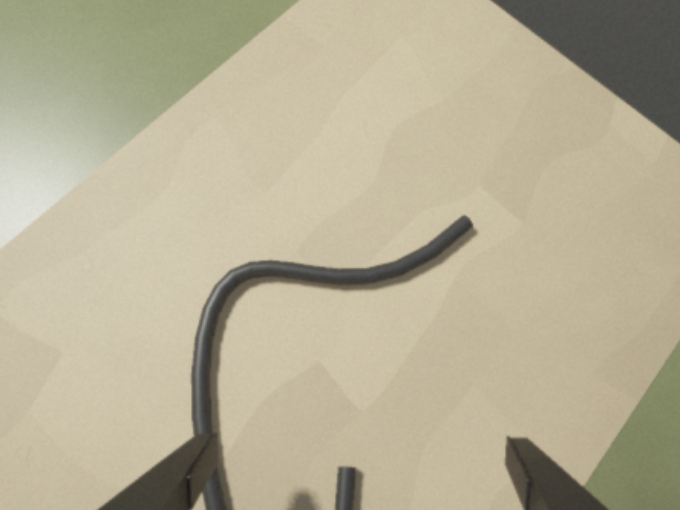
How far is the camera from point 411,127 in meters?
0.218

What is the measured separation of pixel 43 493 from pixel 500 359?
0.152 meters

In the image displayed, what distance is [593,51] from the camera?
64.2cm

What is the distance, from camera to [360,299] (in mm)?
196

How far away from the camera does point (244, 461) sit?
178 millimetres

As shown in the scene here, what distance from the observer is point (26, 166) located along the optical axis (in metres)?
0.208

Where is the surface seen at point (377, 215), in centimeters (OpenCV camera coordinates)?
(1.5, -1.5, 20.6)

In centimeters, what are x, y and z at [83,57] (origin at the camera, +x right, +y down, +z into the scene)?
(-9.7, -7.6, 22.3)

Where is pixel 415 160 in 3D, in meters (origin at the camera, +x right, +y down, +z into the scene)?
(0.030, -0.037, 0.214)

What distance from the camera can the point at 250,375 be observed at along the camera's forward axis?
0.186 m

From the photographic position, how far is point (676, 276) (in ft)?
0.662

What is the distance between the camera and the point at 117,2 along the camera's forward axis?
0.232 meters

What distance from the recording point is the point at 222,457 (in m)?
0.178
